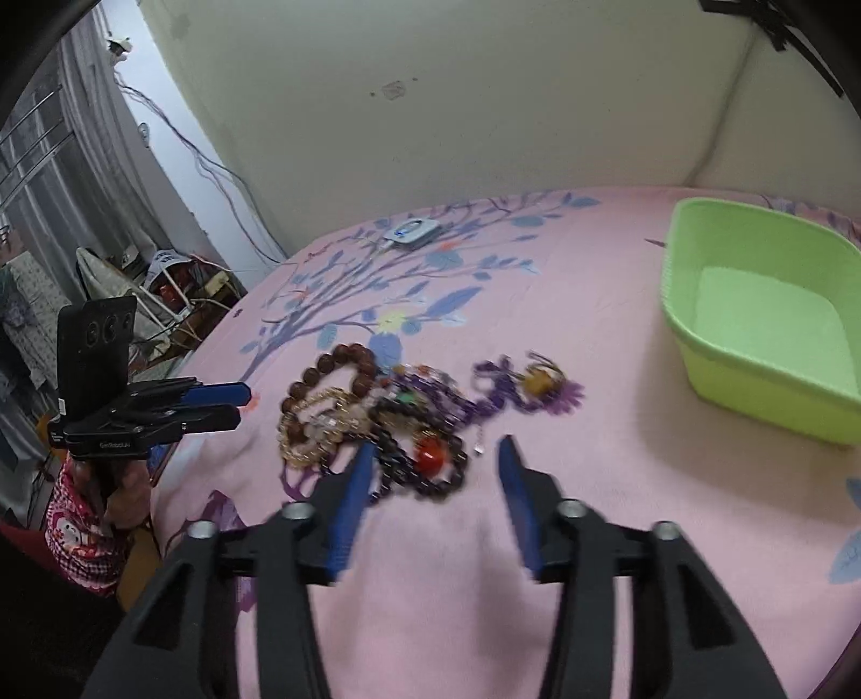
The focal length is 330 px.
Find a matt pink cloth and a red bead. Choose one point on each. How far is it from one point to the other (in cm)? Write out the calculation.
Matt pink cloth: pixel (435, 610), depth ≈ 11.9 cm
Red bead: pixel (429, 450), depth ≈ 17.1 cm
Difference in the image plane ≈ 6.6 cm
Depth difference = 17.1 − 11.9 = 5.2 cm
Distance = √(difference in the image plane² + depth difference²) = √(6.6² + 5.2²) = 8.4 cm
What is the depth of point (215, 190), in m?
0.61
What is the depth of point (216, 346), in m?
0.50
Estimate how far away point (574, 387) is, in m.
0.17
